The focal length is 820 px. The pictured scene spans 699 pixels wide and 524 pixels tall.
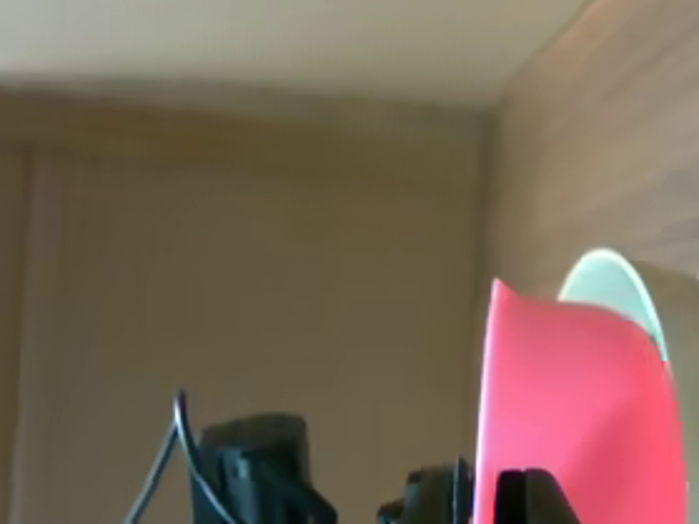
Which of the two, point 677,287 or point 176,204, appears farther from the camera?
point 176,204

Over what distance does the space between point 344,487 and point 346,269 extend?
0.953ft

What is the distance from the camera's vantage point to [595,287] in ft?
1.353

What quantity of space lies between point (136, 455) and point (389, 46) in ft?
2.009

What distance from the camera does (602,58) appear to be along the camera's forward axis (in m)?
0.670

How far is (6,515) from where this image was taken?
1.104 metres

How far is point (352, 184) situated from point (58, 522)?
1.844 feet

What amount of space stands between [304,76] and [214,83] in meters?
0.145

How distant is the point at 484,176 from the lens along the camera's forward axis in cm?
112.4

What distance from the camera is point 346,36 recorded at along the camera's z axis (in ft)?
2.906

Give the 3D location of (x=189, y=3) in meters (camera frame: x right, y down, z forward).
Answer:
(-0.157, -0.260, 0.839)

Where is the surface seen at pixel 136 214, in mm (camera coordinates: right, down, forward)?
(-272, -65, 1128)

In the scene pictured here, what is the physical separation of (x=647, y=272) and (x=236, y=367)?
844mm

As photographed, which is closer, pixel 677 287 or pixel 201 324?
pixel 677 287

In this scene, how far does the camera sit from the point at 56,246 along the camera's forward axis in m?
1.118

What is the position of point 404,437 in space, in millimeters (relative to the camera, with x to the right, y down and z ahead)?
(80, 238, 1127)

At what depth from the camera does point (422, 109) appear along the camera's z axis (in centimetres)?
115.0

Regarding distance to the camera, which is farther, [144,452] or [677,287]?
[144,452]

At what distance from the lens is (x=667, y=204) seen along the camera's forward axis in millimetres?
526

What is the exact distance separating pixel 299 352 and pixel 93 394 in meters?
0.259

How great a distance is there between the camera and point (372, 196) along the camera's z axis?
114.2 cm
